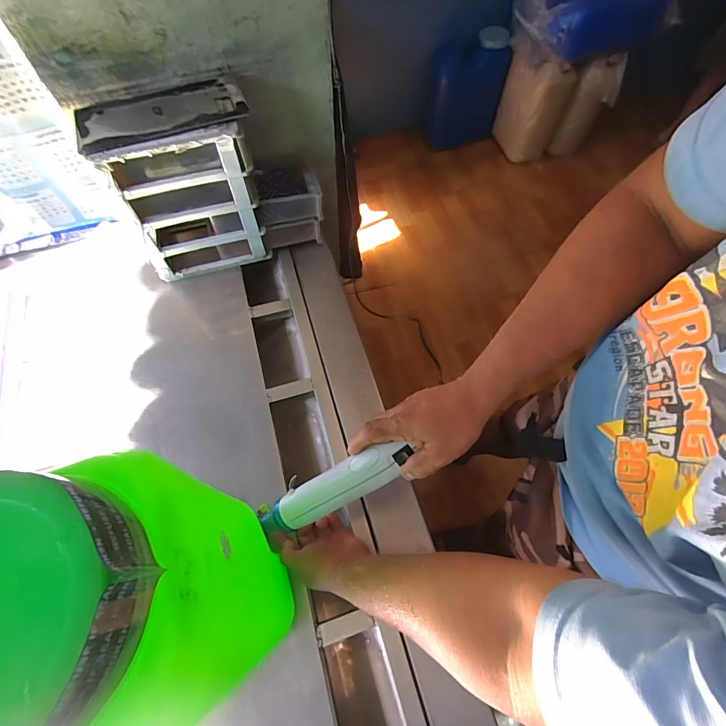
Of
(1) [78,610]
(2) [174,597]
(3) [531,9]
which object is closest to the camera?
(1) [78,610]

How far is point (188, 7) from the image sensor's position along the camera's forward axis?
0.56 metres

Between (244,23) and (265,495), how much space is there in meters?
0.72

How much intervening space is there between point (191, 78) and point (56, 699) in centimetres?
78.6

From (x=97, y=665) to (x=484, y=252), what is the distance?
1.78 m

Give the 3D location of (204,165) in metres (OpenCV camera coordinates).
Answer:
(-0.249, -0.310, 0.600)

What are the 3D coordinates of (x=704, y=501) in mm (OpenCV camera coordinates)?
(187, 76, 209)

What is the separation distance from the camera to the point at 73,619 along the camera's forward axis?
151mm

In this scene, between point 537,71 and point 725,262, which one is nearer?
point 725,262

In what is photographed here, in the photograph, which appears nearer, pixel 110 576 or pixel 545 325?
pixel 110 576

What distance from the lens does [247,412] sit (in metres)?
0.66

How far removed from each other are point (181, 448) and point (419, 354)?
3.300 ft

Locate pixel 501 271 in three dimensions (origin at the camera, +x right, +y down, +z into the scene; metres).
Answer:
(0.592, -0.391, 1.636)

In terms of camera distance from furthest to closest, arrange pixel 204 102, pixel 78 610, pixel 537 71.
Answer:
pixel 537 71 > pixel 204 102 > pixel 78 610

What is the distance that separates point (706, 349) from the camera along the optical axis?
26.2 cm

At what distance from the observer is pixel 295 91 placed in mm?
697

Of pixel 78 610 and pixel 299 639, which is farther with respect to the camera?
pixel 299 639

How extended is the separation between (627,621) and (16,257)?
114.0cm

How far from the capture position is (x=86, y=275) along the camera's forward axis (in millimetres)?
847

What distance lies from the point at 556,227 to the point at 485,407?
5.629 ft

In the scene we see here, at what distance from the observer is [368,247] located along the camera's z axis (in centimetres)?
166.3

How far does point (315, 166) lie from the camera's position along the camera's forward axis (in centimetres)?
81.9

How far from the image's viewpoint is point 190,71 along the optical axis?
24.36 inches
